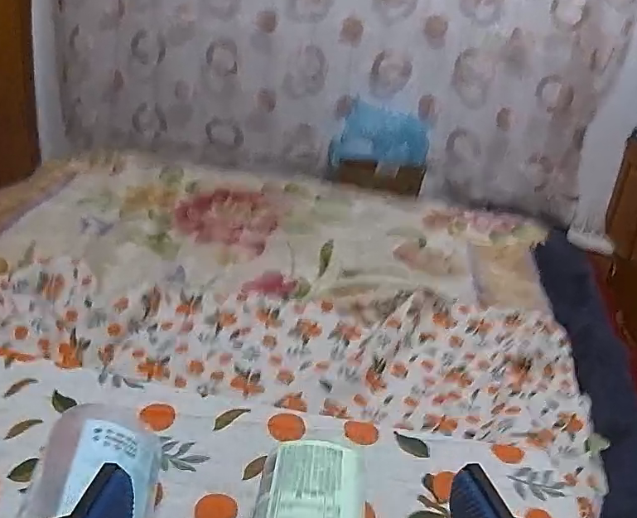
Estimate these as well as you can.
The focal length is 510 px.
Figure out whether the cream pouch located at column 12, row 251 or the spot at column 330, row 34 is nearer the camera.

not visible

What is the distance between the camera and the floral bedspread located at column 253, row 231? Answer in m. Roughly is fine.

1.1

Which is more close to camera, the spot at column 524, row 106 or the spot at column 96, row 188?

spot at column 96, row 188

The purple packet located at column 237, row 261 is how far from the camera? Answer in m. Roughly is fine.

purple packet not visible

